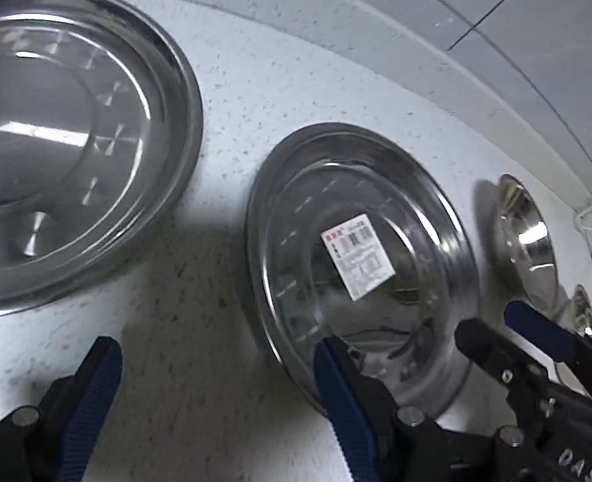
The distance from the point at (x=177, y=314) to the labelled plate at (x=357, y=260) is 11.1 cm.
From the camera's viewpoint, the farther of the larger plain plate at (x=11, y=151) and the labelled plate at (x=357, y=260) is the labelled plate.
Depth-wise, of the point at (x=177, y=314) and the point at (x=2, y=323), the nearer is the point at (x=2, y=323).
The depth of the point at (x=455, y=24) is 25.0 cm.
